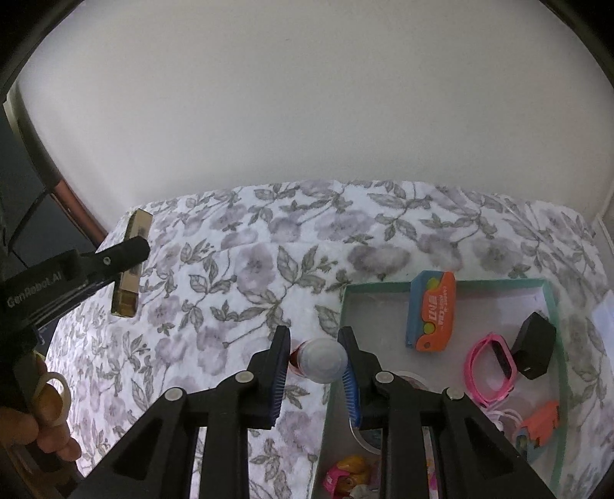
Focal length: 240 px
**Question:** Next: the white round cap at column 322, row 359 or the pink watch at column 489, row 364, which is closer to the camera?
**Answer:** the white round cap

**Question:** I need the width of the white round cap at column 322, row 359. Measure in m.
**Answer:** approx. 0.02 meters

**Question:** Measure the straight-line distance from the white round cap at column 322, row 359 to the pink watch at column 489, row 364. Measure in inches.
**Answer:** approx. 7 inches

